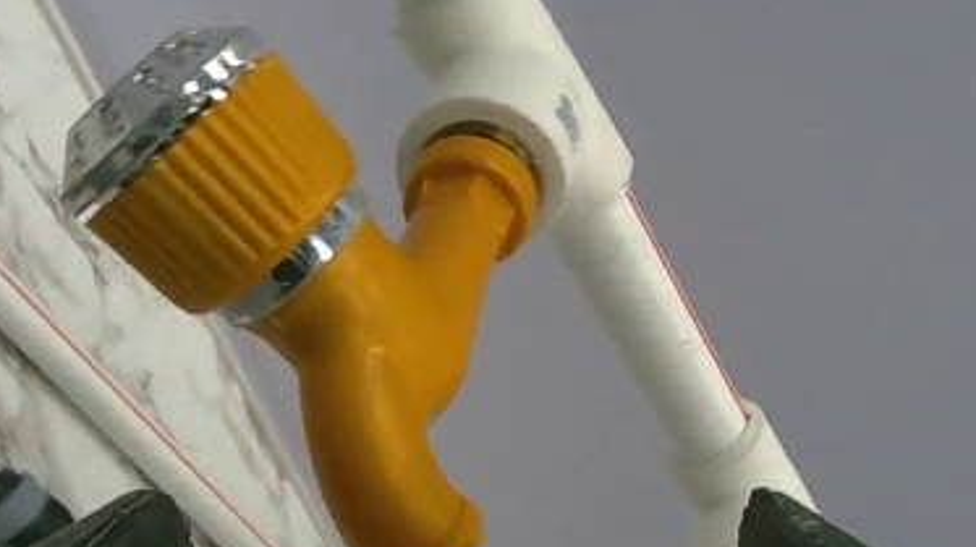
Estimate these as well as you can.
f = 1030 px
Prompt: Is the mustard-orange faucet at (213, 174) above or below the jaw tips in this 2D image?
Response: Above

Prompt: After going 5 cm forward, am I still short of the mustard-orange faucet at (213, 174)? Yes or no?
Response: No

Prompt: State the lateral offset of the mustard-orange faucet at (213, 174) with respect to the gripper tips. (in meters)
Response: Left by 0.032 m

